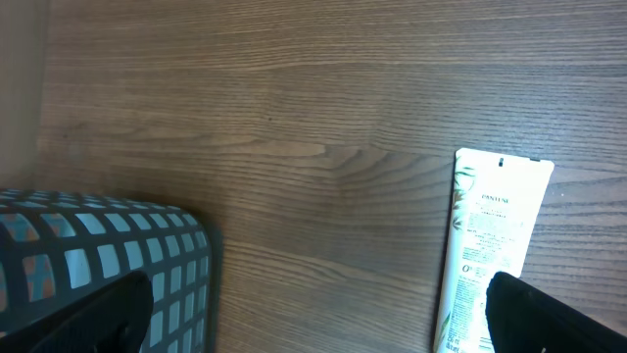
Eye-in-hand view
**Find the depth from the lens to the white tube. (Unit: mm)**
283 millimeters.

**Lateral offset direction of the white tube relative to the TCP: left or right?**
Right.

